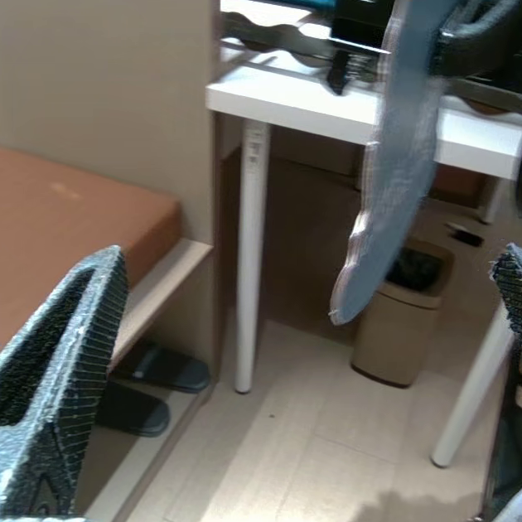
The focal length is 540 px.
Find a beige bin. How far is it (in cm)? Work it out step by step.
Location: (399, 339)
Opposite edges: (380, 381), (426, 242)
Size in the image = √((426 - 380)² + (381 - 242)²) = 146 px
True size ≈ 34.8 cm
Depth = focal length · true size / size in the image = 540 · 34.8 / 146 = 128.7 cm
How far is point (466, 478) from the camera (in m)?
1.14
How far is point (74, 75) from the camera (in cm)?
88.6
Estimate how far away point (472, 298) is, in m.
1.58
